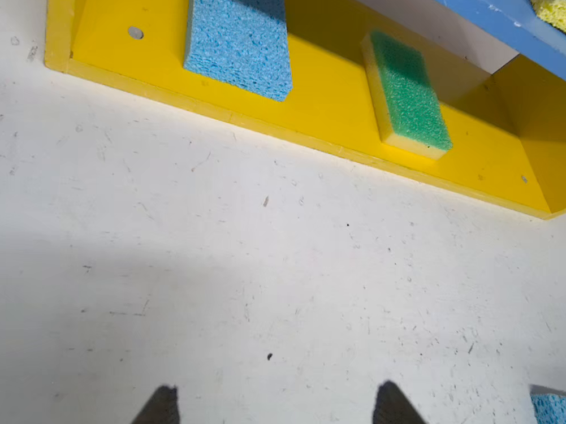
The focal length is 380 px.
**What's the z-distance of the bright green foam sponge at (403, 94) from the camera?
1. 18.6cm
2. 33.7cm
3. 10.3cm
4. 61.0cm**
2

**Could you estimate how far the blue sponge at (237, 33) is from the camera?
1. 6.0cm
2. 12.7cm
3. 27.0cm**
3

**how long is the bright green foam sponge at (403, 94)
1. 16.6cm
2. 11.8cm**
2

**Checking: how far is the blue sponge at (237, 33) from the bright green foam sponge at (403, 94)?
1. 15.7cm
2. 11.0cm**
1

